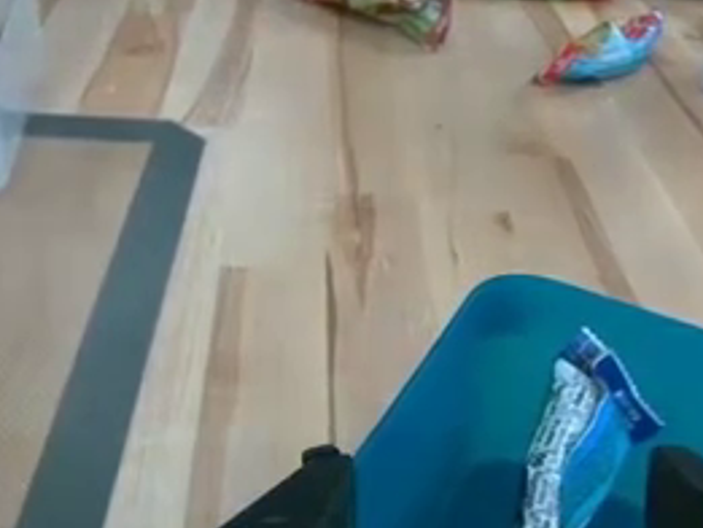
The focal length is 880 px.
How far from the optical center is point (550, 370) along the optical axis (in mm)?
254

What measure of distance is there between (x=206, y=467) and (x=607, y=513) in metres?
0.129

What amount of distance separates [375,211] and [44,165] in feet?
0.520

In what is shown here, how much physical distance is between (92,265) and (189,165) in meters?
0.092

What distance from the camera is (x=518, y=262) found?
15.24 inches

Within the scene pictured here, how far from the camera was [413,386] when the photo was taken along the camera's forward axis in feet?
0.728

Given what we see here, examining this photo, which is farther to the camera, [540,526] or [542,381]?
[542,381]

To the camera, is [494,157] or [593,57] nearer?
[494,157]

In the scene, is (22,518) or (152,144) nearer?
(22,518)

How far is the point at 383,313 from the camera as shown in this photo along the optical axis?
351 millimetres

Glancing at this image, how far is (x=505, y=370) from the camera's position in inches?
10.39

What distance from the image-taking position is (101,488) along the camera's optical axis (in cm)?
27.1

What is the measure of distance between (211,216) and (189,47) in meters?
0.201

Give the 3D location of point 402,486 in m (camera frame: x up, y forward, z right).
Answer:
(-0.060, 0.232, 0.014)

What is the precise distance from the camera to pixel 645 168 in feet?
1.539

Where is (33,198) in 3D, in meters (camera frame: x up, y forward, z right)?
(0.028, 0.411, -0.141)

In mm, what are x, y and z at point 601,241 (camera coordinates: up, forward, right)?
(11, 406, 118)

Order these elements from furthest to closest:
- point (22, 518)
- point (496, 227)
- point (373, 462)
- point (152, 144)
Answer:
point (152, 144)
point (496, 227)
point (22, 518)
point (373, 462)

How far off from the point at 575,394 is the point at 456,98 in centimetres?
31.6

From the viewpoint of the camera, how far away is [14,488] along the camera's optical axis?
0.270m

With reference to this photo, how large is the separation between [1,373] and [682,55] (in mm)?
500

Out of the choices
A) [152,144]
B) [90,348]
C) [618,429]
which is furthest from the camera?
[152,144]

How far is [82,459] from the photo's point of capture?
0.924 ft
